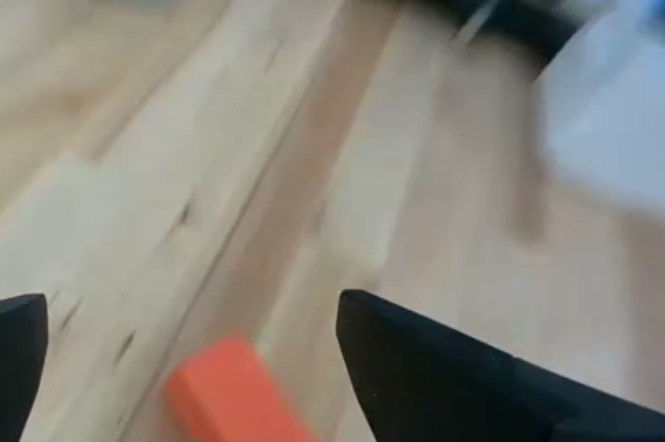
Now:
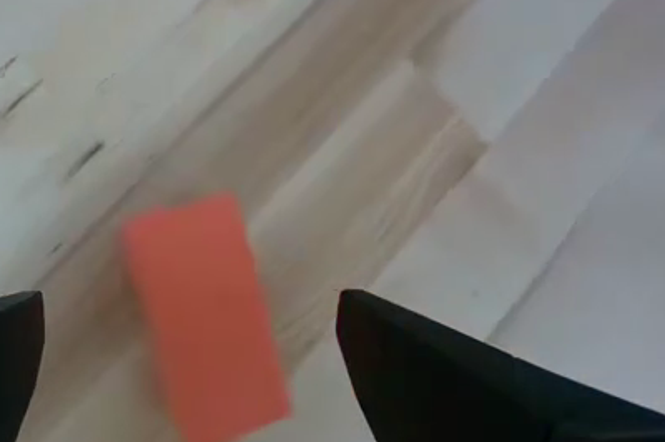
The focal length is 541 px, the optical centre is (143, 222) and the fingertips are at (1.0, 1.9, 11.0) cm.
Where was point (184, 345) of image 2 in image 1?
[249, 438]
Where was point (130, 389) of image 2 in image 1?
out of view
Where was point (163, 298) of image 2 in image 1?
[223, 409]
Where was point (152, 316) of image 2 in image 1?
[218, 427]
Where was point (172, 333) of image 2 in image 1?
[237, 432]
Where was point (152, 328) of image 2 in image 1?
out of view
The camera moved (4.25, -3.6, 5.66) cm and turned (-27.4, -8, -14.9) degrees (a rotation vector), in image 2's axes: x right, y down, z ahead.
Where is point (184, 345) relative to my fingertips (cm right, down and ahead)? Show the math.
In image 1: (249, 438)
Lens distortion: small
Without the rotation = (249, 438) rotated by (27.4, 8, 14.9) degrees = (295, 202)
Disparity in y = 202 - 345 = -143 px
Pixels from centre = 202 - 222 = -20 px
Depth = (focal length * move down - pixels from centre * move ahead) / disparity = (541 * (-3.6) - (-20) * 5.66) / (-143) = (-1947.6 - (-113.2)) / (-143) = -1834.4 / (-143) = 12.8 cm
Right of the camera = (x - centre x) * depth / focal length = (184 - 143) * 12.8 / 541 = 1.0 cm
Down from the camera = (y - centre y) * depth / focal length = (345 - 222) * 12.8 / 541 = 2.9 cm
From the fingertips = (right, down, depth) - fingertips = (1.0, 2.9, 12.8) - (1.0, 1.9, 11.0) = (0.0, 1.0, 1.8) cm
Would the fingertips close on that exact spot? maybe
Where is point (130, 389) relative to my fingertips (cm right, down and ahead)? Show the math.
In image 1: out of view, so can't triangulate
Depth: about 16.0 cm
Right of the camera = (x - centre x) * depth / focal length = (130 - 143) * 16.0 / 541 = -0.4 cm
Down from the camera = (y - centre y) * depth / focal length = (389 - 222) * 16.0 / 541 = 4.9 cm
From the fingertips = (right, down, depth) - fingertips = (-0.4, 4.9, 16.0) - (1.0, 1.9, 11.0) = (-1.4, 3.0, 5.0) cm
Would the fingertips close on that exact spot? no
